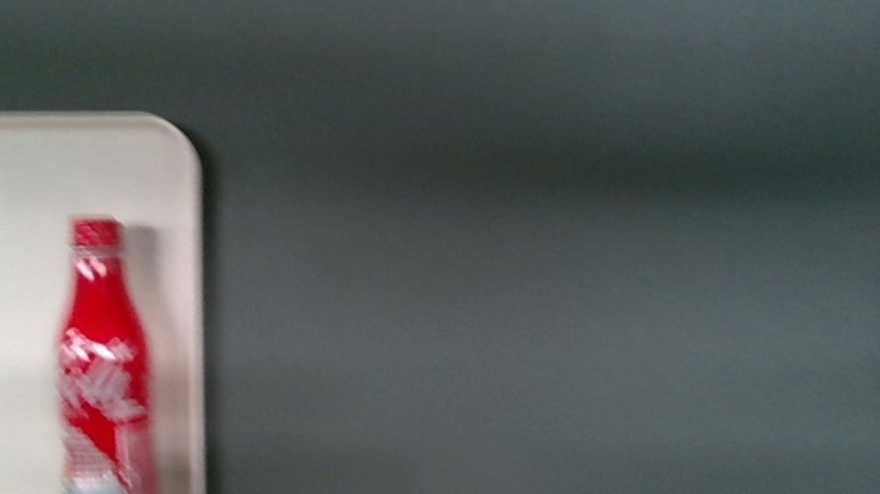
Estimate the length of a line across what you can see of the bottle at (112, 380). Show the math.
Real size ~ 4.9 cm
Edge pixels: (57, 384), (146, 378)
Size in the image = sqrt((146 - 57)**2 + (384 - 378)**2) = 89 px
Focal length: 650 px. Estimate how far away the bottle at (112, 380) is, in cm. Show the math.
Distance from the camera = focal length * real size / size in the image = 650 * 4.9 / 89 = 35.8 cm
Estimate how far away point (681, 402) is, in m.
0.408
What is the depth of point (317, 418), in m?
0.415
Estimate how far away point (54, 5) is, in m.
0.408
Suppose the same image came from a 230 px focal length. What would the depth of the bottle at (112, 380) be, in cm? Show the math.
Distance from the camera = focal length * real size / size in the image = 230 * 4.9 / 89 = 12.7 cm
